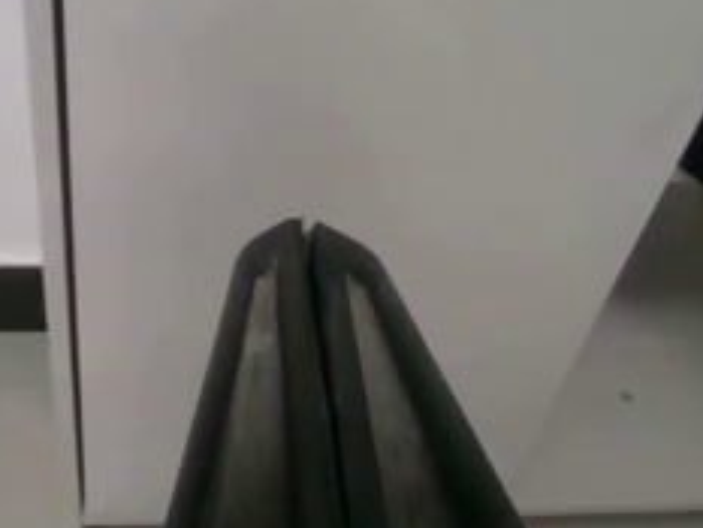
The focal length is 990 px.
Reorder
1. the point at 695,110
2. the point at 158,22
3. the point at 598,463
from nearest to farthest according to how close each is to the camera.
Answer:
the point at 158,22 < the point at 695,110 < the point at 598,463

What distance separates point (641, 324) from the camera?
0.747 m

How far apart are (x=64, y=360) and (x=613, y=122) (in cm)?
26.1

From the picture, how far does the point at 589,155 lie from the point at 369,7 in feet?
0.416

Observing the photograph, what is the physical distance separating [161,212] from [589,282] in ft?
0.699

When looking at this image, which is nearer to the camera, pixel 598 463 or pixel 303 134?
pixel 303 134

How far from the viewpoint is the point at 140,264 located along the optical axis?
0.414 m

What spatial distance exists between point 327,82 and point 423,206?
81 millimetres

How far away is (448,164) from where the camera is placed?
0.414 m

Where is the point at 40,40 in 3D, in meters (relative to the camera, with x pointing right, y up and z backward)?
(-0.108, 0.078, -0.330)

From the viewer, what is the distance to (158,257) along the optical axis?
41.5cm

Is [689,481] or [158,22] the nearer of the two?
[158,22]

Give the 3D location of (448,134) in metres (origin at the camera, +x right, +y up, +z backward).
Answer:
(0.037, 0.052, -0.402)

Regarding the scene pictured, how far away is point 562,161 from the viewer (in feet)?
1.399

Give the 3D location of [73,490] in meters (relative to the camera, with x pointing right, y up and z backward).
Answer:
(-0.151, -0.123, -0.514)

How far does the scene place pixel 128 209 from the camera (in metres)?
0.393

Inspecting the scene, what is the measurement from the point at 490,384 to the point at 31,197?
1.206 ft

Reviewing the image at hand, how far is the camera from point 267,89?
36.8 cm

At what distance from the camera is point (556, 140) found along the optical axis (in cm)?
41.6

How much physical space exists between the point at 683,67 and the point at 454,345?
6.64 inches

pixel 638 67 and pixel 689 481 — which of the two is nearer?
pixel 638 67

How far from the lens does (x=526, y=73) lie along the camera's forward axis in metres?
0.389

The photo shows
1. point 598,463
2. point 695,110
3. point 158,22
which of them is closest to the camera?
point 158,22
